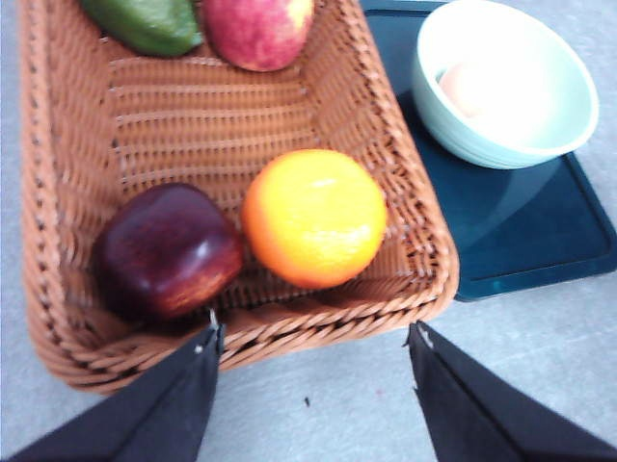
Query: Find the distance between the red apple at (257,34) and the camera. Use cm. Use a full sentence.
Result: Looking through the camera, the red apple at (257,34) is about 27.0 centimeters away.
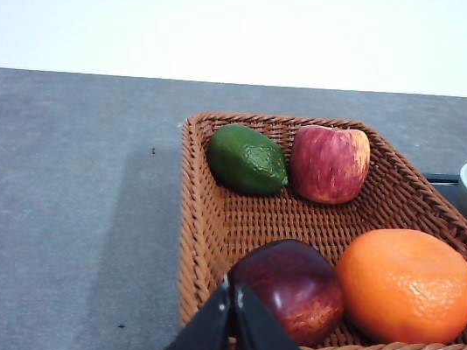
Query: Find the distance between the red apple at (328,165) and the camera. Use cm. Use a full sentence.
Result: Looking through the camera, the red apple at (328,165) is about 33.6 centimeters away.
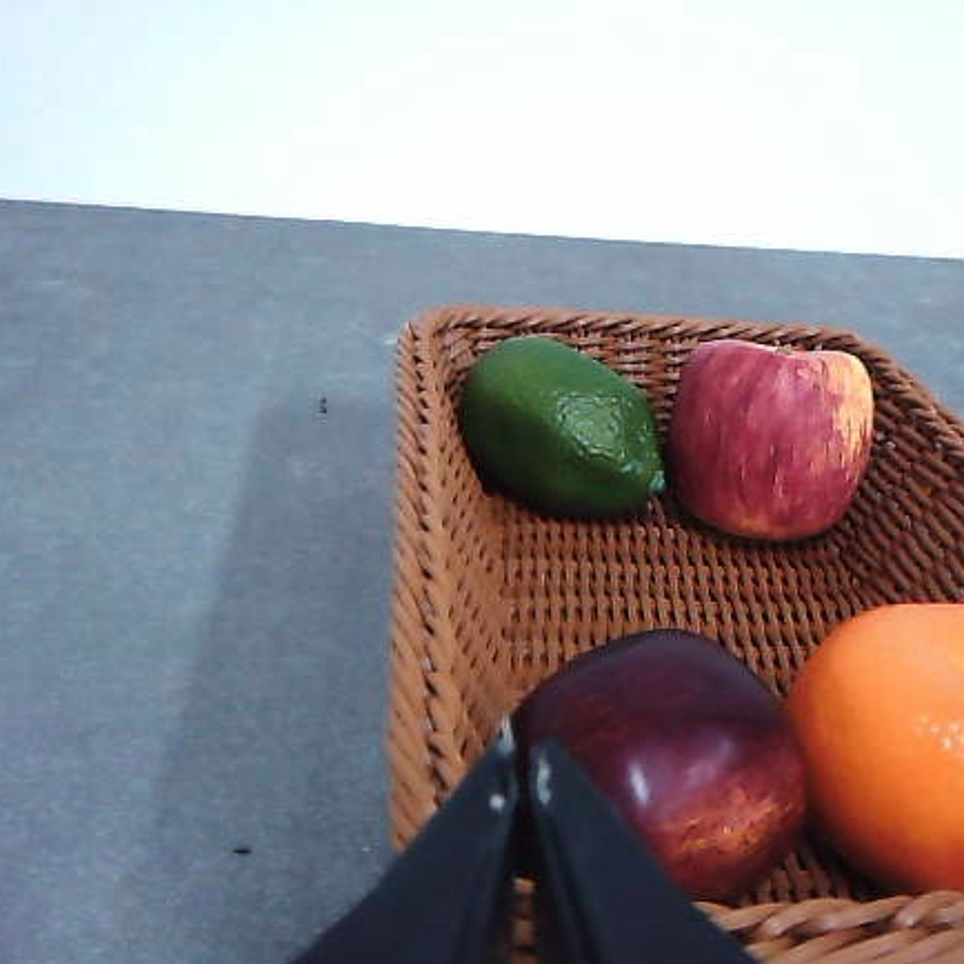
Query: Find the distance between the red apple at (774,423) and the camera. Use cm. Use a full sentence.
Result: Looking through the camera, the red apple at (774,423) is about 33.5 centimeters away.
